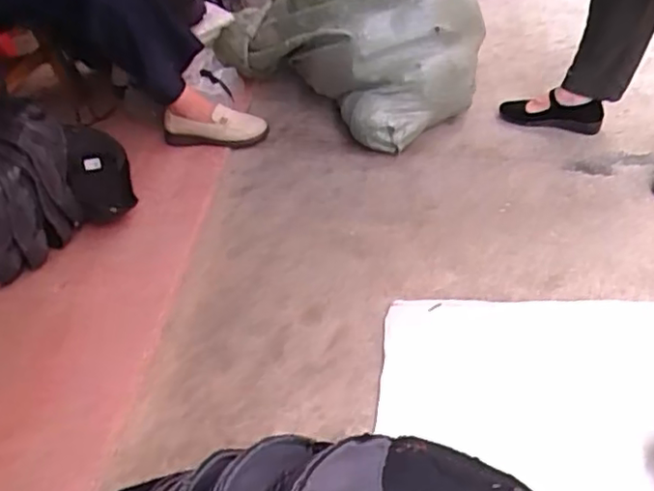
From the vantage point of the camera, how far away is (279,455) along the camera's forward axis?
516 millimetres

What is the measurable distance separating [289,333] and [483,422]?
0.342 m

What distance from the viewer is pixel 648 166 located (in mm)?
1198

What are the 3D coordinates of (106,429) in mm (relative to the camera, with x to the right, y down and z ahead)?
(-309, 264, 962)

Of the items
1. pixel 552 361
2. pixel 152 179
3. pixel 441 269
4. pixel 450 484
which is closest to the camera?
pixel 450 484

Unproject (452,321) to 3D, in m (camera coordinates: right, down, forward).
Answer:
(0.210, 0.126, 1.005)

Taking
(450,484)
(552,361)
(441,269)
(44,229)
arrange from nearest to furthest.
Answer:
(450,484), (552,361), (441,269), (44,229)

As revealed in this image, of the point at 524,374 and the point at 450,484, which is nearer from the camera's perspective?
the point at 450,484

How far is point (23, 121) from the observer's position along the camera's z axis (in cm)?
127.4

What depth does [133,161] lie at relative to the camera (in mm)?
1570

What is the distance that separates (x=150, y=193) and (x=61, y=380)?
1.783 ft

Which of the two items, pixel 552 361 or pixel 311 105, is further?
pixel 311 105

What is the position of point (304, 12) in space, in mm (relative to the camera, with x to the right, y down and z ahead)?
(-47, -551, 1459)

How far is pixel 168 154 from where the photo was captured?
1.555 metres

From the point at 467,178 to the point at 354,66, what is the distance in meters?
0.350

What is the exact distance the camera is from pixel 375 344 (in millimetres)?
977

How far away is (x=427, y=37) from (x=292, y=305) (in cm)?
64.0

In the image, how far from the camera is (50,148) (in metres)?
1.269

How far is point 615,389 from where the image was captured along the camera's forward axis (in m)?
0.858

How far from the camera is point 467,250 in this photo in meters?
1.125

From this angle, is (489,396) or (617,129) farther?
(617,129)

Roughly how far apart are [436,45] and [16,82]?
1266 mm

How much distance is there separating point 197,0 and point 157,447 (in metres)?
1.044
